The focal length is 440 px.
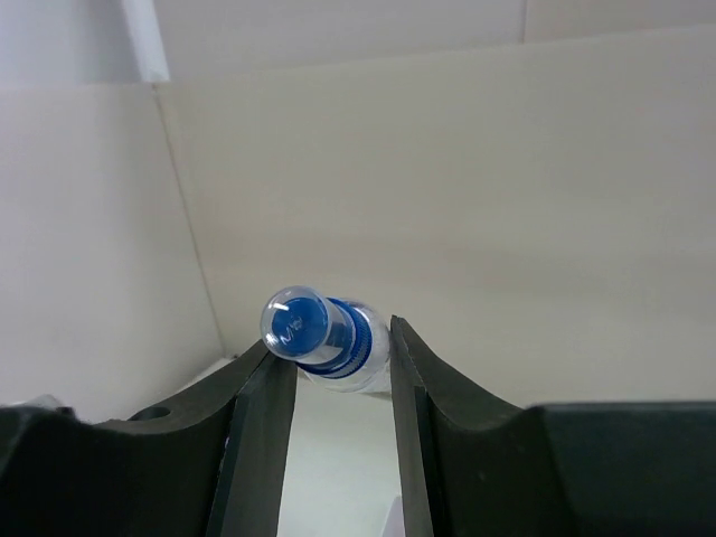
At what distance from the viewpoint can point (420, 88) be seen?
60.2cm

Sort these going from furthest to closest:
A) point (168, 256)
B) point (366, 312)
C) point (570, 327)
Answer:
point (168, 256), point (570, 327), point (366, 312)

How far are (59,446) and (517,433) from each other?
3.8 cm

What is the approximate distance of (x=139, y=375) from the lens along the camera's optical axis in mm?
815

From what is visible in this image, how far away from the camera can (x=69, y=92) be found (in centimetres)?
66.9

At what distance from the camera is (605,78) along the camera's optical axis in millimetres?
504

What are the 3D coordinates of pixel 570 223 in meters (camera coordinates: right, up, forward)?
(0.275, 0.064, 0.576)

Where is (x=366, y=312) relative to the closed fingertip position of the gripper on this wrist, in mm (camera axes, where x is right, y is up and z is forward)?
(7, 6, -3)

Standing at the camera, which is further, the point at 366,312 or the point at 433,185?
the point at 433,185

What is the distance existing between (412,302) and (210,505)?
0.674 metres

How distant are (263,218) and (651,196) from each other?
0.597 m

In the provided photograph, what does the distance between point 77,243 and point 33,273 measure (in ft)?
0.260

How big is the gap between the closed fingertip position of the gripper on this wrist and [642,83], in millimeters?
523

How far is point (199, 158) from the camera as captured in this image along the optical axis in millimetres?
821

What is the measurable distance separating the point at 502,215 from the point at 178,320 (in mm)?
654

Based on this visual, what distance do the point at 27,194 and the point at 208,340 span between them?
0.455 meters

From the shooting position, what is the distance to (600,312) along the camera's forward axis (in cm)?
60.0

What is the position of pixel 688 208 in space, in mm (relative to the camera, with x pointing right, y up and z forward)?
(385, 74, 512)

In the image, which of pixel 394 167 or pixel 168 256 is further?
pixel 168 256

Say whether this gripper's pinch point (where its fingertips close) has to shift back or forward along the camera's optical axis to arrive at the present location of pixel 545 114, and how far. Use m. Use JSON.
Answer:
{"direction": "forward", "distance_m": 0.396}

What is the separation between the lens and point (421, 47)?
1.935ft

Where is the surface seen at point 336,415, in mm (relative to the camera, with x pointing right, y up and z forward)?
(-41, -246, 755)

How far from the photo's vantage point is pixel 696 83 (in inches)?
18.51

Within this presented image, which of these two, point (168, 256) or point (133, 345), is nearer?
point (133, 345)

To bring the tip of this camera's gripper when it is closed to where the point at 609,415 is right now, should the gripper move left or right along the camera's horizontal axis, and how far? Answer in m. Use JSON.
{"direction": "right", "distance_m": 0.024}

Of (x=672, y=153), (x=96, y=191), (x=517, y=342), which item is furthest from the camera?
(x=96, y=191)

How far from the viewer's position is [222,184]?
82.0 centimetres
